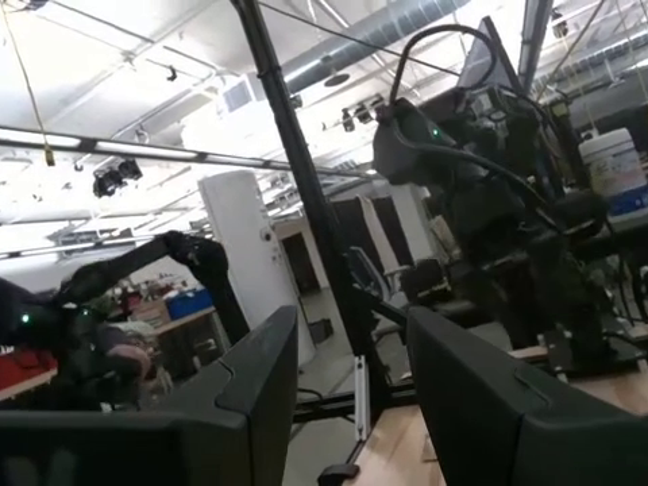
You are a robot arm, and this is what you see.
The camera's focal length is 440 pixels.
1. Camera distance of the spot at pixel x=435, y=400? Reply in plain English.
As far as I can tell, the spot at pixel x=435, y=400 is 8.9 cm from the camera.
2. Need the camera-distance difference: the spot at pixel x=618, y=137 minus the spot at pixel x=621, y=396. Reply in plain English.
The distance from the camera to the spot at pixel x=618, y=137 minus the distance to the spot at pixel x=621, y=396 comes out to 44.3 cm.
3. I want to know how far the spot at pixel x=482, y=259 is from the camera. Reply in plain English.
As far as I can tell, the spot at pixel x=482, y=259 is 39.8 cm from the camera.
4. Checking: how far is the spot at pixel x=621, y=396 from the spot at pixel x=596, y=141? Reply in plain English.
The direct distance between the spot at pixel x=621, y=396 and the spot at pixel x=596, y=141 works out to 69.2 cm.
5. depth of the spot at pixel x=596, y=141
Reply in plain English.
The spot at pixel x=596, y=141 has a depth from the camera of 105.8 cm.
